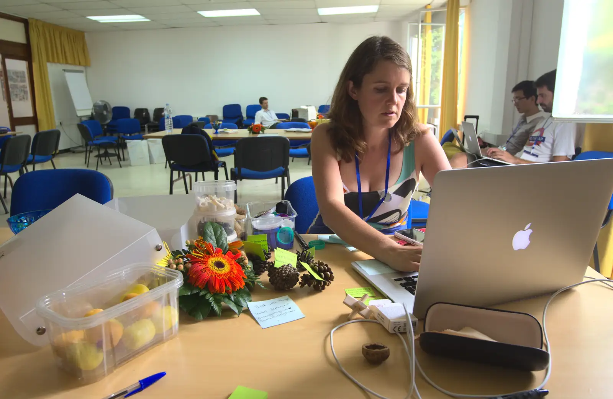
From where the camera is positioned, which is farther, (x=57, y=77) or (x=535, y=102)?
(x=57, y=77)

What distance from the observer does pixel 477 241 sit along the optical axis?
727 mm

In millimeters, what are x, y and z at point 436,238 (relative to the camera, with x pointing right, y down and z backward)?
(237, 71, -703)

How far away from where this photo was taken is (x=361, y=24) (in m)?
8.75

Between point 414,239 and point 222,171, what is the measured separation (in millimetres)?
5410

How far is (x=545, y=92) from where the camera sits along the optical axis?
11.7 ft

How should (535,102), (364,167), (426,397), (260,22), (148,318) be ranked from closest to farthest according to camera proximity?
(426,397) < (148,318) < (364,167) < (535,102) < (260,22)

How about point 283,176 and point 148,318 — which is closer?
point 148,318

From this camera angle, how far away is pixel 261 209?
1321 millimetres

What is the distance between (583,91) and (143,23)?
8.53m

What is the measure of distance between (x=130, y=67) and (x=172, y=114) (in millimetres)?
1515

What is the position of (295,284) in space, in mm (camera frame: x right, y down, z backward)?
(-26, 212, -954)

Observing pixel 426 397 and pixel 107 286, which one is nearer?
pixel 426 397

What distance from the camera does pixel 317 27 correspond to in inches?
347

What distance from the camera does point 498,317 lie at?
2.32 ft

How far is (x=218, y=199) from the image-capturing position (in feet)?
3.59

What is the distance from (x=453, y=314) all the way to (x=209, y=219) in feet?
2.18

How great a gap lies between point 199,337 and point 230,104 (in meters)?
9.09

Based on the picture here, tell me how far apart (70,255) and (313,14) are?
812cm

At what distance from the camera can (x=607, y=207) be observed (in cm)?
78

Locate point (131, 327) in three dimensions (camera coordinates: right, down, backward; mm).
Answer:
(-306, 223, -671)

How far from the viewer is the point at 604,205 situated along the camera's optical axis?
786 mm

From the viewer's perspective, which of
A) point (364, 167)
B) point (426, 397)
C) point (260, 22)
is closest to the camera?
point (426, 397)
